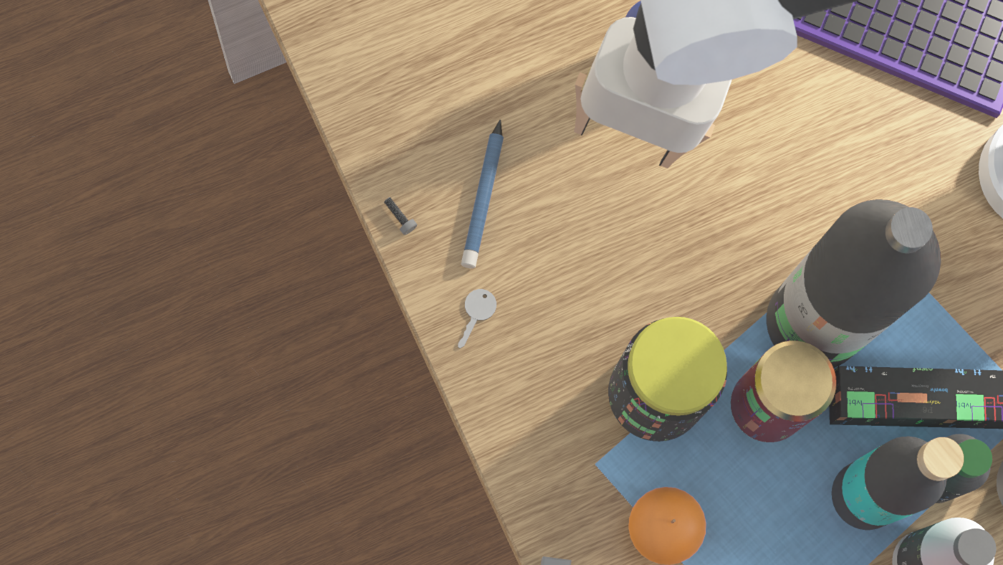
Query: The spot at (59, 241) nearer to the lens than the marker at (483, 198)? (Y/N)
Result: N
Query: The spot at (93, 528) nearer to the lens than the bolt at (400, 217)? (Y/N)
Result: N
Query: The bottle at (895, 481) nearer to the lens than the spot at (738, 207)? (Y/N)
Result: Y
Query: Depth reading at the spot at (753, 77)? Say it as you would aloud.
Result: one hundred sixty-two centimetres
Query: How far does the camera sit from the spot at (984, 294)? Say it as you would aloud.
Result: one hundred fifty-eight centimetres
